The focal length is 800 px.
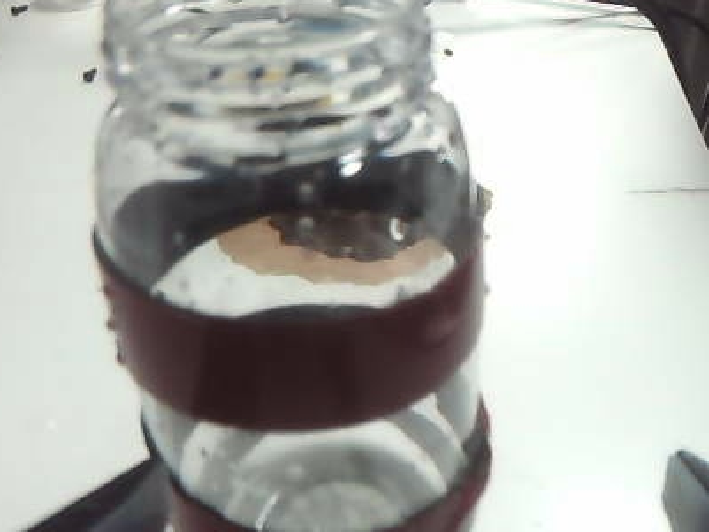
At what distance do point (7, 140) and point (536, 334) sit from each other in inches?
10.06

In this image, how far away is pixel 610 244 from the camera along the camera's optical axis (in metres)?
0.297

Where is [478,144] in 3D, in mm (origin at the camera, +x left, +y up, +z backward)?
(-56, 55, -361)

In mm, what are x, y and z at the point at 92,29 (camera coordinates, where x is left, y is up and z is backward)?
(152, 138, -486)

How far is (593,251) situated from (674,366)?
2.45 inches

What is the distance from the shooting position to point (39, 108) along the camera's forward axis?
0.399m

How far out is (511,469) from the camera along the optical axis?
22.1 centimetres

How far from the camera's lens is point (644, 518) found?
20.5 centimetres

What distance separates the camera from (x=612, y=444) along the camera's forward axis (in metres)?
0.225

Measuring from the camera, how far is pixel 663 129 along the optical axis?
362 millimetres

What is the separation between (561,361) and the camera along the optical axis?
252mm

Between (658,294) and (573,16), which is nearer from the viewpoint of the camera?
(658,294)

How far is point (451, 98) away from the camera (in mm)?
399

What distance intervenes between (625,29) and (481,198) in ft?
0.648

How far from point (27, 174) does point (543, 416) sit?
238mm

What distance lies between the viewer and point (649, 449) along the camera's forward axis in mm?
222

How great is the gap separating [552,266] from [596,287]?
19 millimetres

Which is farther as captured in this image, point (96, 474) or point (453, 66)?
point (453, 66)

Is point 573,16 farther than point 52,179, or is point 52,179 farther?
point 573,16

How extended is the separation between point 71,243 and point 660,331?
21.3 cm

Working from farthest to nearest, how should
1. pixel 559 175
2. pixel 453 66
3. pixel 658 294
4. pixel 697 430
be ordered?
pixel 453 66
pixel 559 175
pixel 658 294
pixel 697 430

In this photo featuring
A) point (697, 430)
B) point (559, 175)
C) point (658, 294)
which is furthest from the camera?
point (559, 175)

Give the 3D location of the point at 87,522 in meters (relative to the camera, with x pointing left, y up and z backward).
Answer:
(0.028, -0.027, -0.087)
